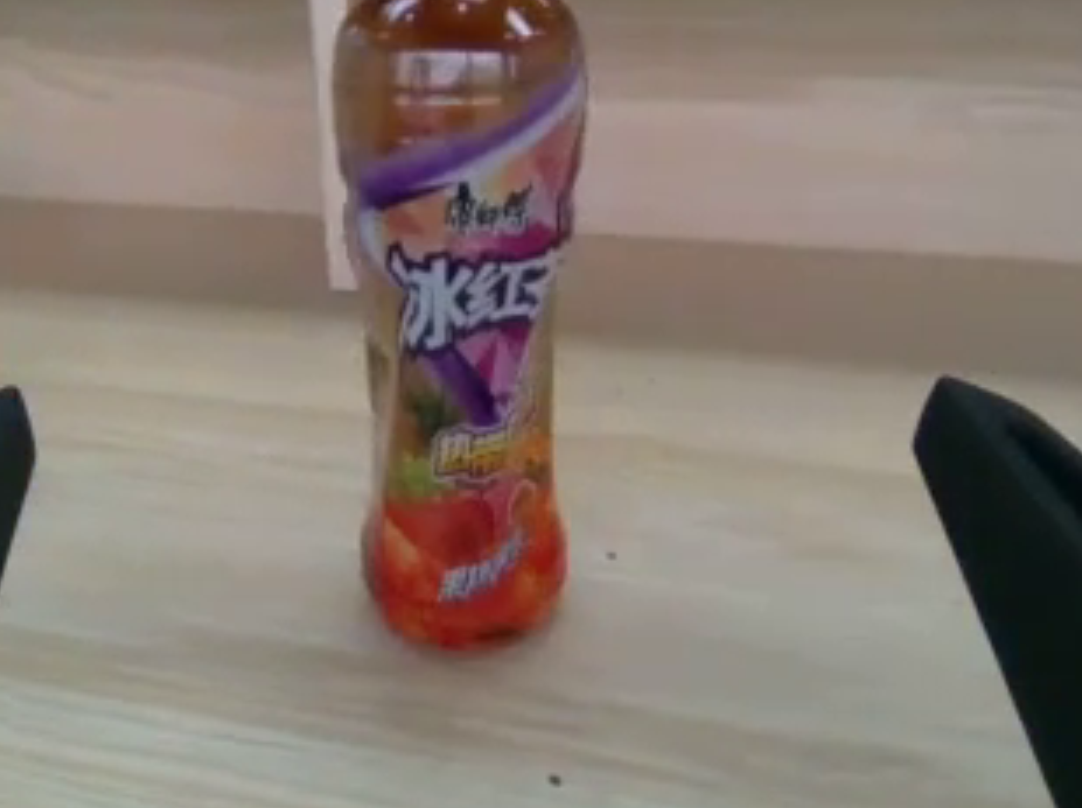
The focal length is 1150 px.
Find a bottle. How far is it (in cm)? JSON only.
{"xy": [460, 82], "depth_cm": 24.7}
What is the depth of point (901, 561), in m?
0.35
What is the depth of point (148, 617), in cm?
35.5
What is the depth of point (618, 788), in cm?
28.8
